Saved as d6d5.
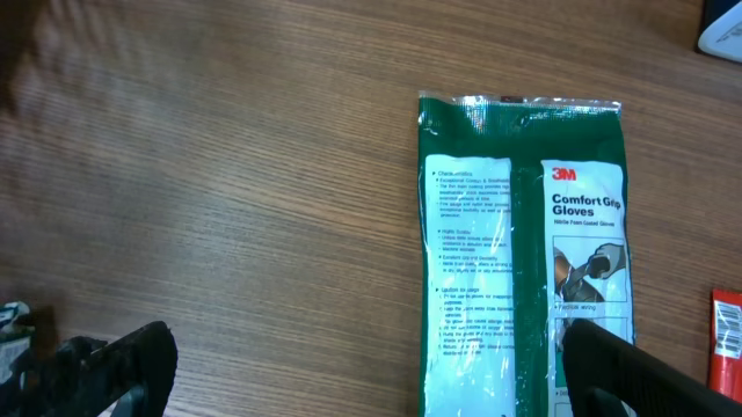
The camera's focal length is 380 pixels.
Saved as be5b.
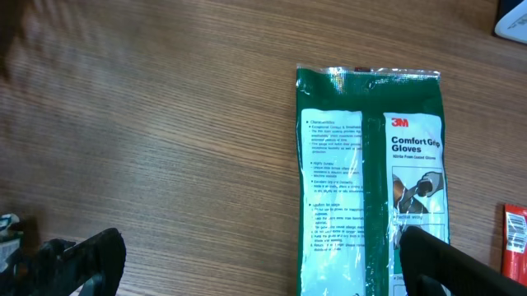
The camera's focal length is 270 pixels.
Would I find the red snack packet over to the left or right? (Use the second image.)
right
